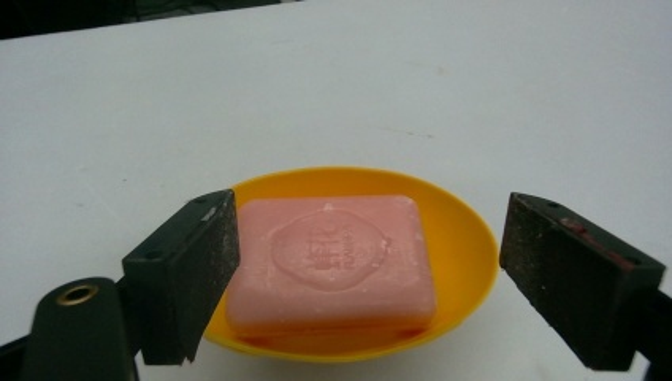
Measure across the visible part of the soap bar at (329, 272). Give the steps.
Actual size ≈ 5.1 cm
Edges: (327, 197), (332, 331)
Size in the image = √((332 - 327)² + (331 - 197)²) = 134 px
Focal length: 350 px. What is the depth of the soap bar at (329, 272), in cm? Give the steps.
Distance = focal length · actual size / size in the image = 350 · 5.1 / 134 = 13.3 cm
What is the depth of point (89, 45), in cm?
27.7
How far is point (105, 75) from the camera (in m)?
0.259
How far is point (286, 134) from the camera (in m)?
0.232
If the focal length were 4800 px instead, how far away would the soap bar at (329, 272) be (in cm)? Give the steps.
Distance = focal length · actual size / size in the image = 4800 · 5.1 / 134 = 182.7 cm
